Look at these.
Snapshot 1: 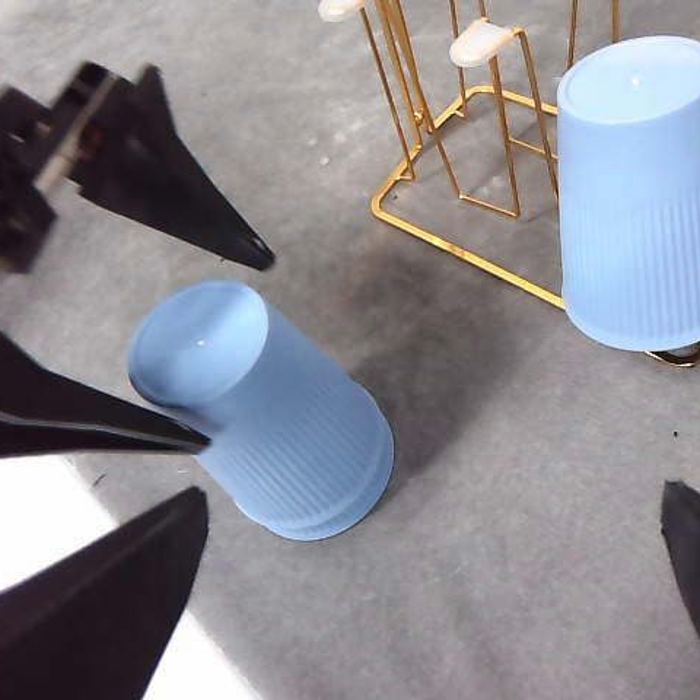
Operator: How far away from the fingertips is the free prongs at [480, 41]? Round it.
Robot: Measured from the fingertips, the free prongs at [480, 41] is 21 cm away.
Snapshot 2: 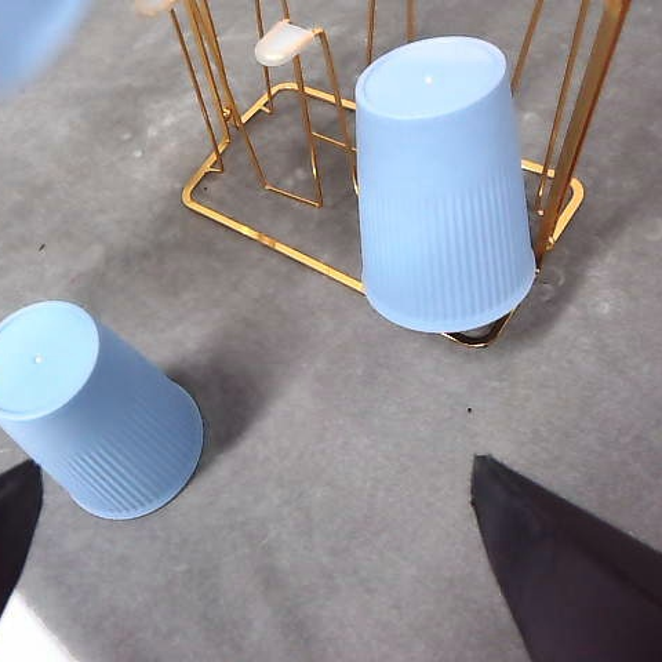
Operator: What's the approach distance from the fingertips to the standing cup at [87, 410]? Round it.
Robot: The gripper's remaining advance to be level with the standing cup at [87, 410] is 12 cm.
